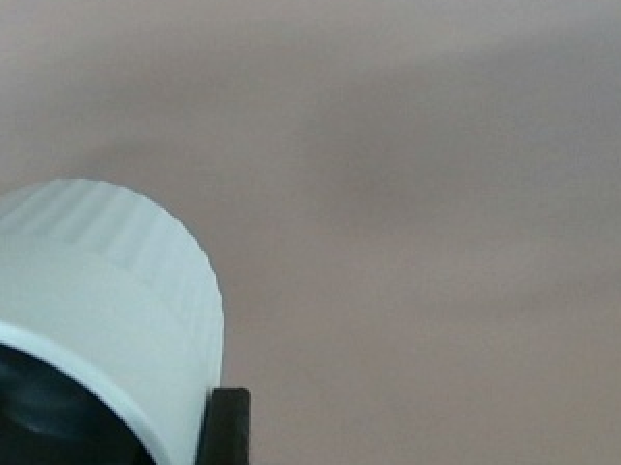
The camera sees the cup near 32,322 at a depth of 12.1 centimetres.
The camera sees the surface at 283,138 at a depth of 32.8 centimetres.
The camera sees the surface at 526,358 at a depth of 35.7 centimetres.
